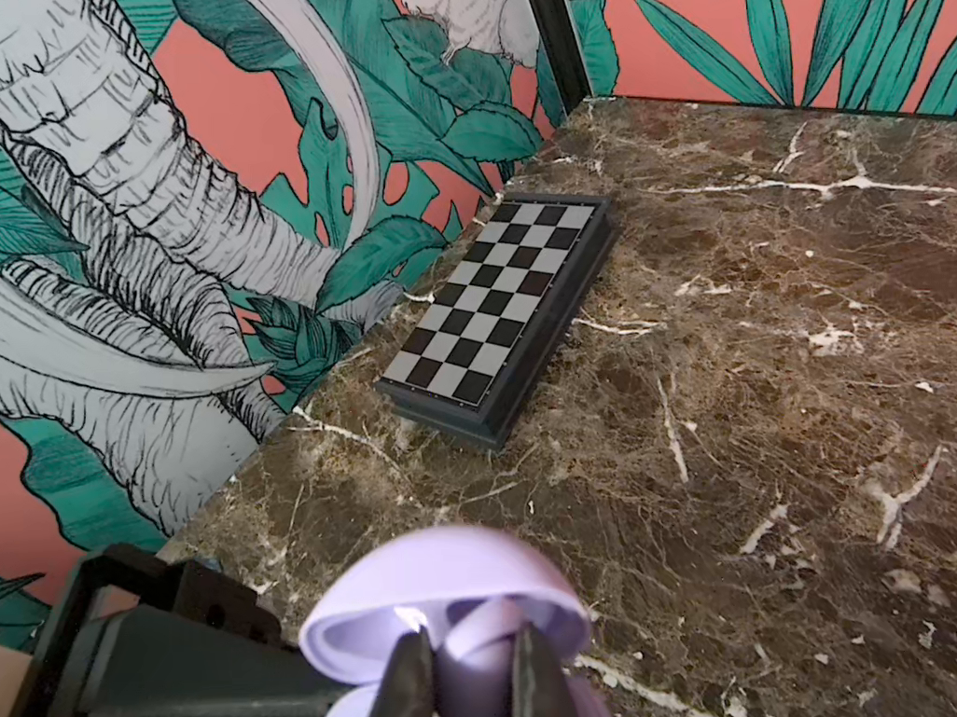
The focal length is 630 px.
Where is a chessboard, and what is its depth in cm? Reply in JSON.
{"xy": [462, 376], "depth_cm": 51.8}
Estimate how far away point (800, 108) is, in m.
0.66
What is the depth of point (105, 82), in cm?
50.3
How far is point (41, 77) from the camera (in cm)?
47.4
